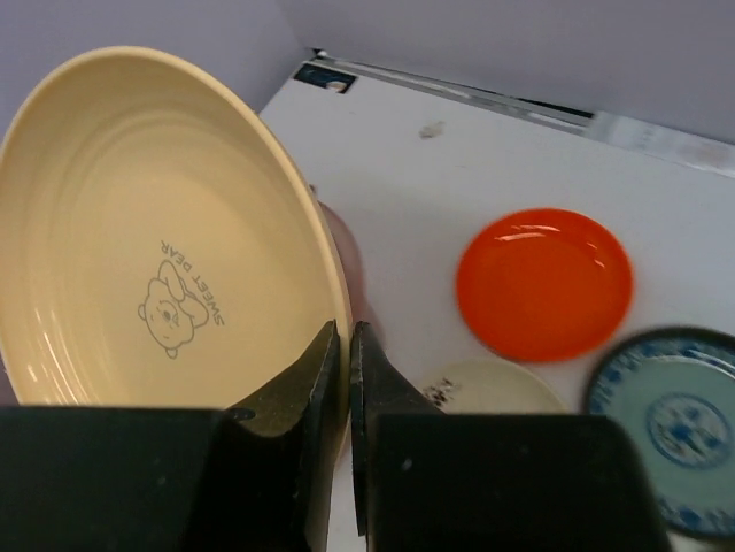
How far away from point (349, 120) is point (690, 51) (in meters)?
0.367

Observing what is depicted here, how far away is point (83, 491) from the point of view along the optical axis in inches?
1.20

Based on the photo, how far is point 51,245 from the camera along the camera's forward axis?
207 millimetres

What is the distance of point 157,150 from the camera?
177 millimetres

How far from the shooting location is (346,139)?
579 millimetres

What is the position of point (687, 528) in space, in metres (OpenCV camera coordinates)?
(0.219, 0.168, 0.306)

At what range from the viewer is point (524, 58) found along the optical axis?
0.481 metres

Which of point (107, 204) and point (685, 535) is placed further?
point (685, 535)

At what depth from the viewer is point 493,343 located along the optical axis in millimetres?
397

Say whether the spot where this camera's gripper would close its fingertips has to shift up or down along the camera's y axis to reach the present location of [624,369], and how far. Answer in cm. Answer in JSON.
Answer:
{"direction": "down", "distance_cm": 5.3}

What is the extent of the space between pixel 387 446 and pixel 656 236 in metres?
0.455

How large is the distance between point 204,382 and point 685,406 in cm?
34.8

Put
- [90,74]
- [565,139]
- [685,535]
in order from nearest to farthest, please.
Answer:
[90,74]
[685,535]
[565,139]

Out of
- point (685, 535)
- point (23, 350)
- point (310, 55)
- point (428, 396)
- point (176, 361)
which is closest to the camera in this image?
point (176, 361)

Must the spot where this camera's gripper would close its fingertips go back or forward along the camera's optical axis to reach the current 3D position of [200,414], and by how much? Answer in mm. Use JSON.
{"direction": "back", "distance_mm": 115}

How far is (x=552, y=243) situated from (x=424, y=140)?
20.5cm

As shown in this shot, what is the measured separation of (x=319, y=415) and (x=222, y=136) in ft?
0.390

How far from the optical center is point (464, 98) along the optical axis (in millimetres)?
551

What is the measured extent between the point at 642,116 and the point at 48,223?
51.4 cm

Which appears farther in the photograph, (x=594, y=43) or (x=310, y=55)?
(x=310, y=55)

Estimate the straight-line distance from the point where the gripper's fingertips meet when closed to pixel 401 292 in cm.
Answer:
31.4

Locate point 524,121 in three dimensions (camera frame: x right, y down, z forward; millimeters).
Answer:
(176, -181, 503)

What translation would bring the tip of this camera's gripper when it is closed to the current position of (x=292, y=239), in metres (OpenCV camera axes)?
(-0.019, -0.031, 0.001)

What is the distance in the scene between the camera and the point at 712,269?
37.6 centimetres

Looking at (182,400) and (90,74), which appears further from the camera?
(182,400)

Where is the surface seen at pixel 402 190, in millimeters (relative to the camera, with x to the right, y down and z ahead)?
(40, -106, 515)

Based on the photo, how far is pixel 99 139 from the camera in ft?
0.604
